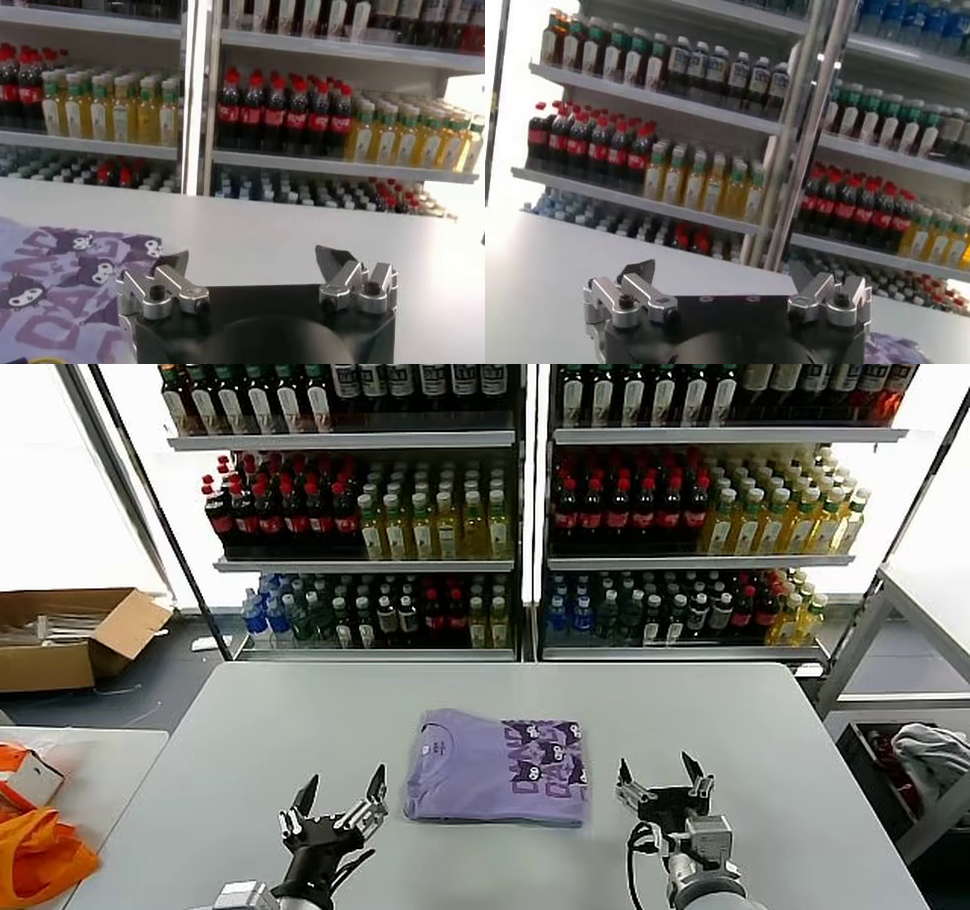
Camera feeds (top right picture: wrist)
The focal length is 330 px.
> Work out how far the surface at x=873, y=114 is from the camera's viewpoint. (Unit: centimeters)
Estimated at 116.2 cm.
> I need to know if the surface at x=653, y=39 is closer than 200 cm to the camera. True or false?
True.
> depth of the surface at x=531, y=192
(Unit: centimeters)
135.9 cm, roughly.
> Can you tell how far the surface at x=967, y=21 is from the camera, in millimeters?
Depth: 1178 mm.
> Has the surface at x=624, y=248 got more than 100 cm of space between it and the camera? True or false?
False.
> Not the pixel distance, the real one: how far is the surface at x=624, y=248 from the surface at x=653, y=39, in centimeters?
My estimate is 80.2 cm.
